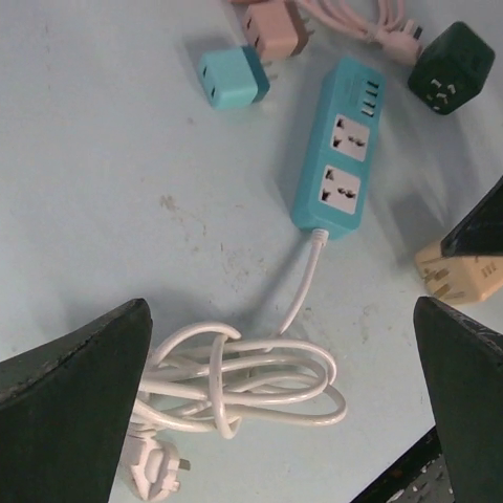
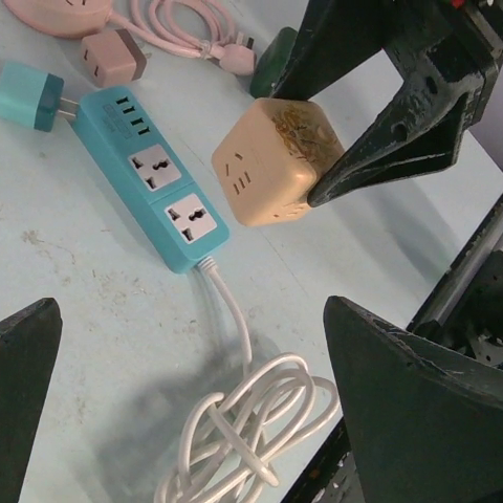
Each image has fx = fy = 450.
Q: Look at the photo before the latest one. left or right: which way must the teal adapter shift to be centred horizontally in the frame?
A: left
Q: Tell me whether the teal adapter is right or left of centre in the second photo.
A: left
